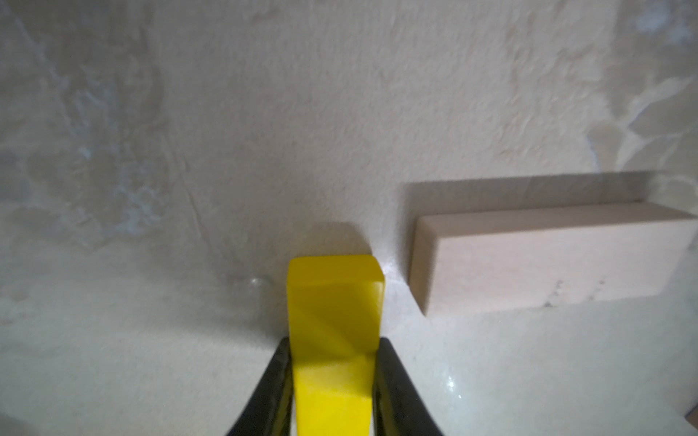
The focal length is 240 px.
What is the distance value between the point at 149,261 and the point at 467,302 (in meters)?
0.104

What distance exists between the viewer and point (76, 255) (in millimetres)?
75

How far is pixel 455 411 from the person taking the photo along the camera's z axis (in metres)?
0.125

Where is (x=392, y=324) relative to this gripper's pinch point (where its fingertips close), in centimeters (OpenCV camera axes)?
(2.1, -0.8, 0.4)

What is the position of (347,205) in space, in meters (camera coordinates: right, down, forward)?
(0.002, -0.002, 0.078)

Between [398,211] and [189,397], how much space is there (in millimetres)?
111

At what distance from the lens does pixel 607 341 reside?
117 millimetres

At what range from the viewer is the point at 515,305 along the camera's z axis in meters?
0.083

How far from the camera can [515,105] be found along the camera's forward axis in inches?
2.81

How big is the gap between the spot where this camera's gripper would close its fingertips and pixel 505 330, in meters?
0.073

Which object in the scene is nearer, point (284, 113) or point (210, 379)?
point (284, 113)

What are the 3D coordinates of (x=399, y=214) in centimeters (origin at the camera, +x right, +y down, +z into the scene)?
(2.0, 0.1, 8.1)

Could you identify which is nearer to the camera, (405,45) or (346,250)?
(405,45)

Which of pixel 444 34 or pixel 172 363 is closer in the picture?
pixel 444 34

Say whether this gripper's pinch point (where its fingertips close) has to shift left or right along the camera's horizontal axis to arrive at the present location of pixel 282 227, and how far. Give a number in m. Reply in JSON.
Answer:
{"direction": "left", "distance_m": 0.019}

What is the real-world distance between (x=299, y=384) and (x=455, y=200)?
0.077 m

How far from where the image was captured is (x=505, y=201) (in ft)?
0.273

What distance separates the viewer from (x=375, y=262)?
8.1 centimetres

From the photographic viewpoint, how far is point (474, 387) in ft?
0.391

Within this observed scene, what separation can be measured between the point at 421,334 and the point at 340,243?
55 millimetres

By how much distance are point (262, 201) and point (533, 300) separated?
3.75 inches

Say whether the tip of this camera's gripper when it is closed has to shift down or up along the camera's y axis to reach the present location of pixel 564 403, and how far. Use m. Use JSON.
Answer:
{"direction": "down", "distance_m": 0.046}

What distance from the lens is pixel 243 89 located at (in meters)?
0.064

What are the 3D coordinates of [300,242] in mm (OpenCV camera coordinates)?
(-13, 9, 81)
